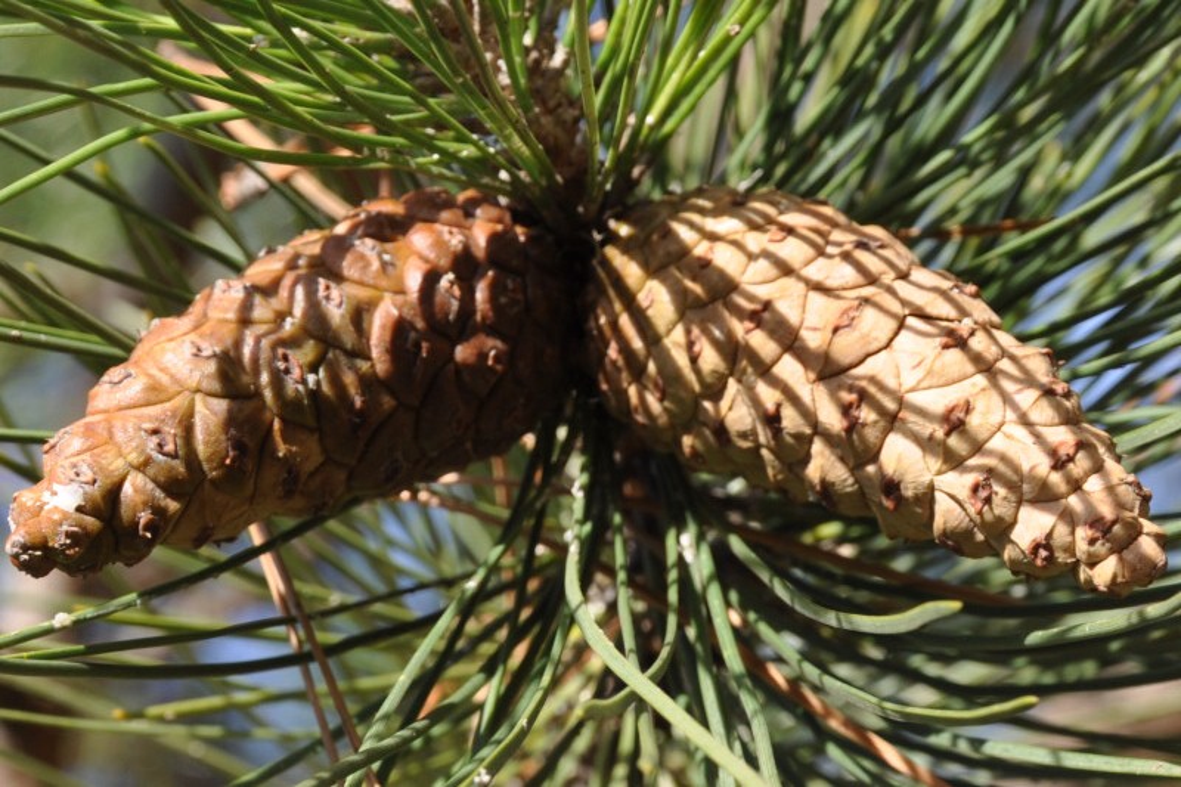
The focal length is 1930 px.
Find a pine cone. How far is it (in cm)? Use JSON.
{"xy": [855, 387], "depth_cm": 24.9}
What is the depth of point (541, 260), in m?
0.282
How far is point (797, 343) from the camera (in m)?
0.254
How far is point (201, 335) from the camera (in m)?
0.250
